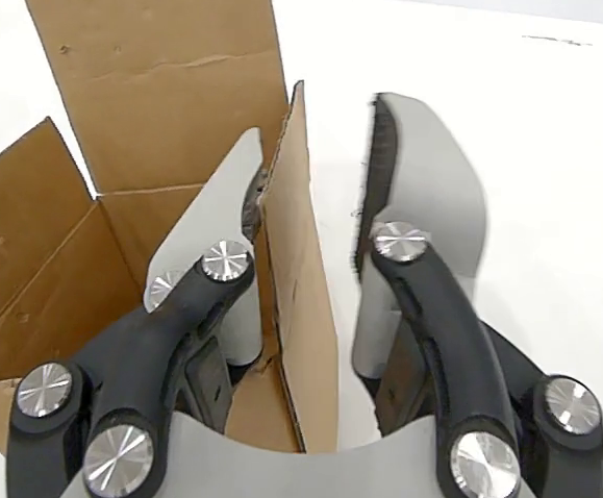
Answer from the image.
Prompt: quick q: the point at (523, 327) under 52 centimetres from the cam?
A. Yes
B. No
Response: A

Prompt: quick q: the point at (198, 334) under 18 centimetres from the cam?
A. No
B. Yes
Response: B

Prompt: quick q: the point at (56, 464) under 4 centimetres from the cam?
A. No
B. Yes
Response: A

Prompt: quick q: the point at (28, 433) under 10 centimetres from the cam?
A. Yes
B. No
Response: A

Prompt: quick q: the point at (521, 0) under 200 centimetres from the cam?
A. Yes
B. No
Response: A

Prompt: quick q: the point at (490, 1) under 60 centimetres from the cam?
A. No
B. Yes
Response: A

